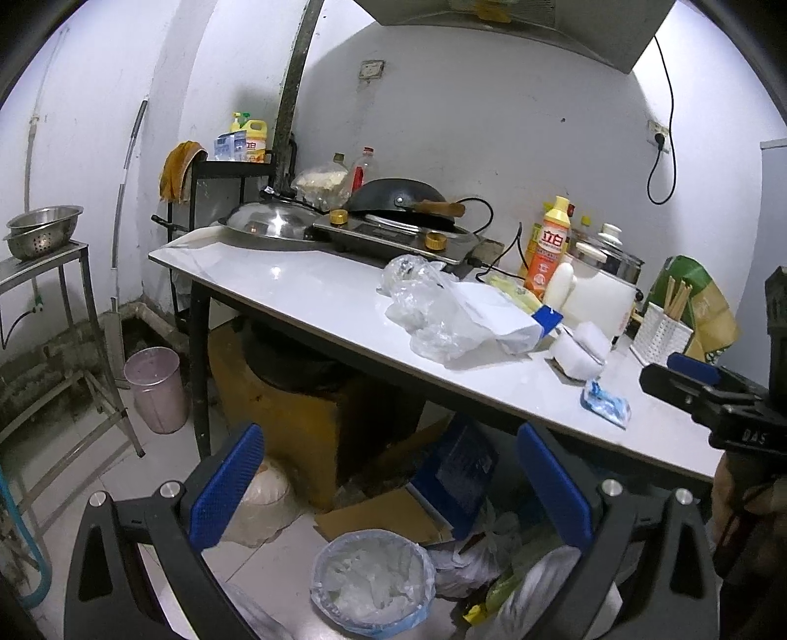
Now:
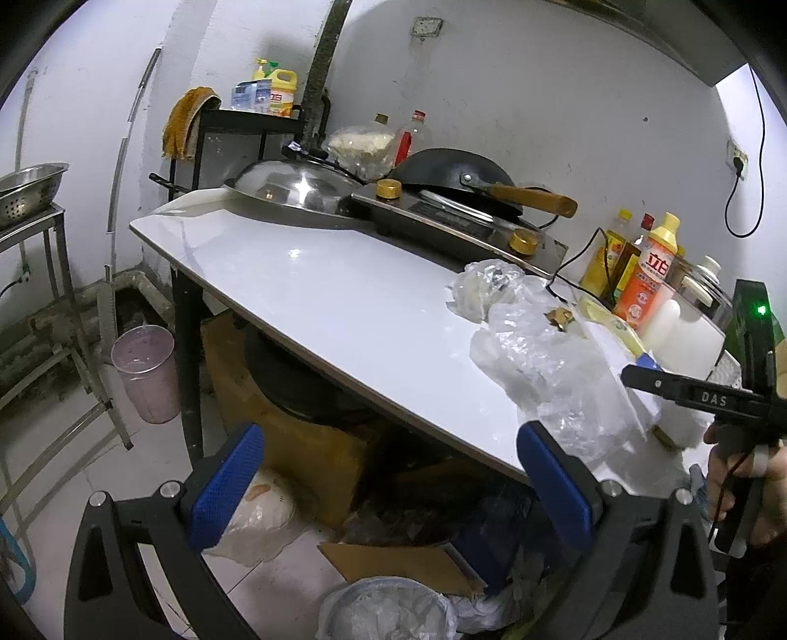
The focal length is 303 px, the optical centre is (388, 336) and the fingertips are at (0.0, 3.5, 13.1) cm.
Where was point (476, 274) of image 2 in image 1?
[391, 266]
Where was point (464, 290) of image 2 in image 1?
[385, 278]
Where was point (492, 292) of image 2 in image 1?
[402, 275]
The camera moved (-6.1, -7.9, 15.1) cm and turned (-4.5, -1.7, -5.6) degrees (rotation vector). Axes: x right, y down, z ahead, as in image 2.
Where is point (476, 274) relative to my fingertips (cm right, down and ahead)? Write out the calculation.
In image 1: (391, 266)
Lens distortion: small
Without the rotation = (391, 266) rotated by (4.5, 1.7, 5.6) degrees = (408, 241)
Parallax in x = 408 - 476 = -68 px
Pixels from centre = 408 - 388 = 20 px
Depth = (focal length · move right - pixels from centre · move ahead) / parallax = (303 · (-6.1) - 20 · 15.1) / (-68) = (-1848.3 - 302) / (-68) = -2150.3 / (-68) = 31.6 cm
Right of the camera ≈ 9.6 cm
Down from the camera ≈ -6.7 cm
Offset = (right, down, depth) - fingertips = (9.6, -6.7, 31.6) - (0.0, 3.5, 13.1) = (9.6, -10.2, 18.5) cm
Is that point where the fingertips would close? no
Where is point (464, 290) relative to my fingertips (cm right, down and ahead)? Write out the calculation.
In image 1: (385, 278)
Lens distortion: small
Without the rotation = (385, 278) rotated by (4.5, 1.7, 5.6) degrees = (401, 253)
Parallax in x = 401 - 464 = -63 px
Pixels from centre = 401 - 388 = 13 px
Depth = (focal length · move right - pixels from centre · move ahead) / parallax = (303 · (-6.1) - 13 · 15.1) / (-63) = (-1848.3 - 196.3) / (-63) = -2044.6 / (-63) = 32.5 cm
Right of the camera ≈ 8.3 cm
Down from the camera ≈ -5.1 cm
Offset = (right, down, depth) - fingertips = (8.3, -5.1, 32.5) - (0.0, 3.5, 13.1) = (8.3, -8.6, 19.4) cm
Is that point where the fingertips would close? no
